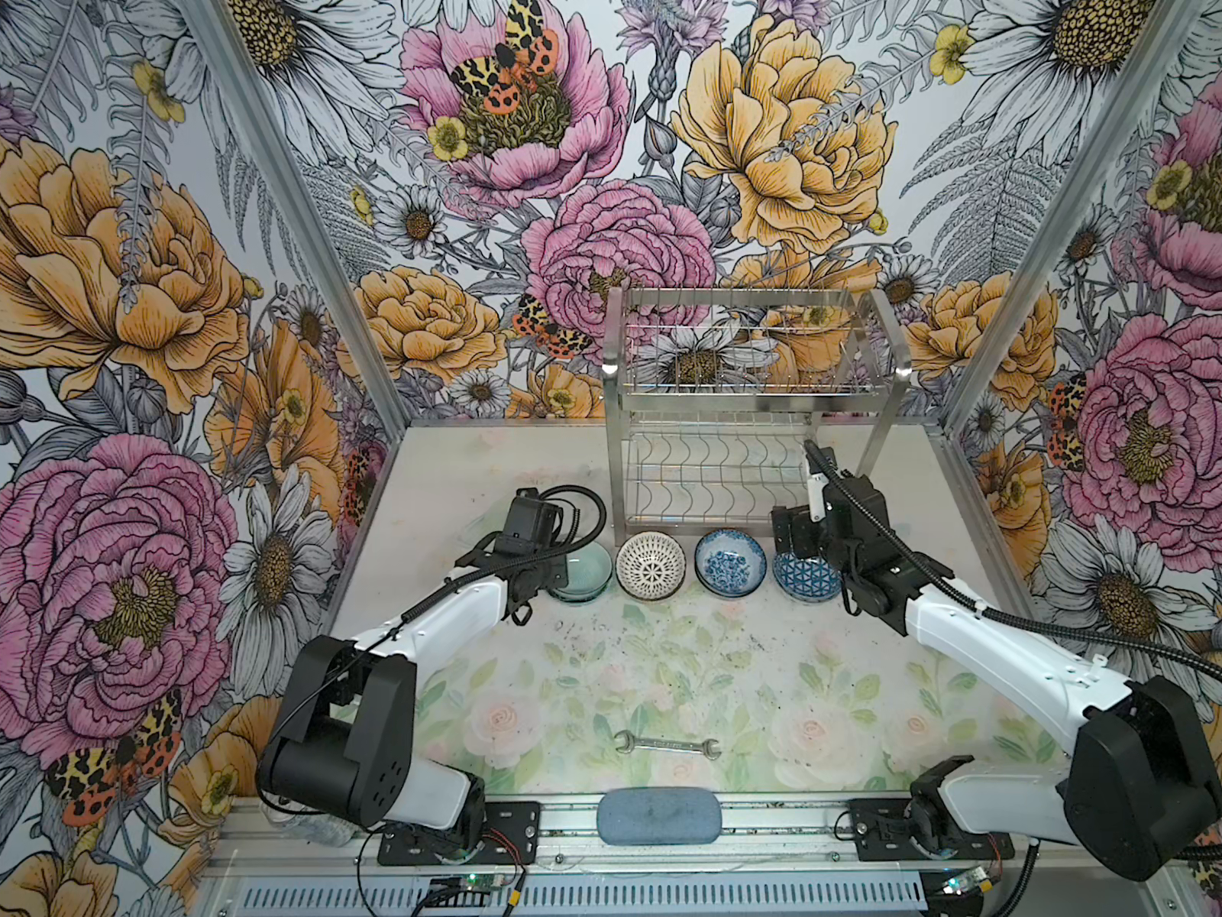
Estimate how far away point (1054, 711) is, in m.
0.47
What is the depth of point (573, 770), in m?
0.81
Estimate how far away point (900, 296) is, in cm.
105.2
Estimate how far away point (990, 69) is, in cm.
79.0
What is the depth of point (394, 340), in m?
1.10
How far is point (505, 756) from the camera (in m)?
0.81
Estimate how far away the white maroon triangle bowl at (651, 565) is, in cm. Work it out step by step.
Edges: (625, 539), (677, 591)
Actual span ≈ 11.8 cm
Span in the image = sqrt((677 - 625)^2 + (591 - 539)^2) = 74 px
Focal length ≈ 580 px
Distance from the camera = focal length * actual span / span in the image = 580 * 11.8 / 74 = 92.5 cm
